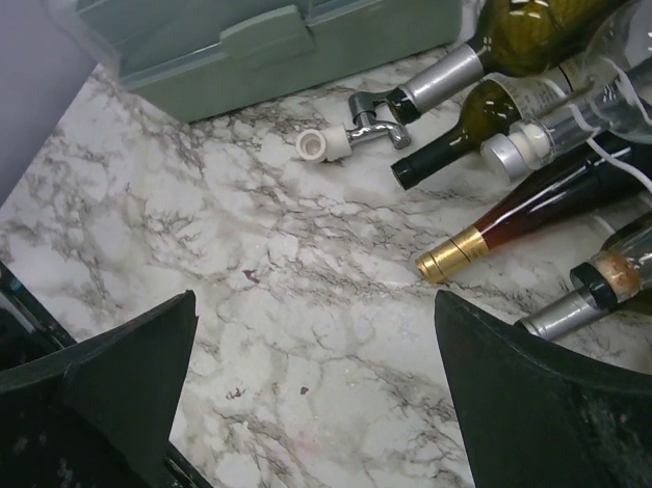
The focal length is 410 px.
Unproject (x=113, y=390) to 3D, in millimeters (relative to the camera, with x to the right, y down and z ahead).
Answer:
(-49, 34, 93)

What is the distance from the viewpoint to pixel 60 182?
67.1 centimetres

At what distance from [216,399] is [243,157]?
11.95 inches

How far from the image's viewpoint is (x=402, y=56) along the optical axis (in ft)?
1.609

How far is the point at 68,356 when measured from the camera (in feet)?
0.296

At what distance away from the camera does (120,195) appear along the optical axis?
2.000ft

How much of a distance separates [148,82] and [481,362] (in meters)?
0.510

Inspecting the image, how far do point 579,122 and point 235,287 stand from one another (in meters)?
0.380

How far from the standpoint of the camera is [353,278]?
0.439 m

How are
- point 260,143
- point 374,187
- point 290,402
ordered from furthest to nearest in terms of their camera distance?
point 260,143, point 374,187, point 290,402

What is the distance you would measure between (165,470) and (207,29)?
48.7cm

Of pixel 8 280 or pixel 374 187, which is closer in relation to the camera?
pixel 374 187

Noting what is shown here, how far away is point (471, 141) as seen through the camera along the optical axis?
0.376 meters

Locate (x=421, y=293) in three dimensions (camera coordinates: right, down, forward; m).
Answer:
(0.096, 0.050, 0.408)

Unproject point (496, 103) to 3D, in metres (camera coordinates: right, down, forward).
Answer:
(0.152, -0.126, 0.361)

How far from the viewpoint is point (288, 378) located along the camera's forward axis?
0.432 m

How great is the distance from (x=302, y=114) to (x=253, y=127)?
73 millimetres

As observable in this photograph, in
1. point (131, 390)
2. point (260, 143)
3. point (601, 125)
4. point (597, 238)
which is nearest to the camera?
point (131, 390)

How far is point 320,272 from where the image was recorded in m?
0.455

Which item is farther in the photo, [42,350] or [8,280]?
[8,280]

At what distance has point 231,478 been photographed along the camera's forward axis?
422mm

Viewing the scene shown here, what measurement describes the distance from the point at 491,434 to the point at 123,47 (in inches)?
20.32
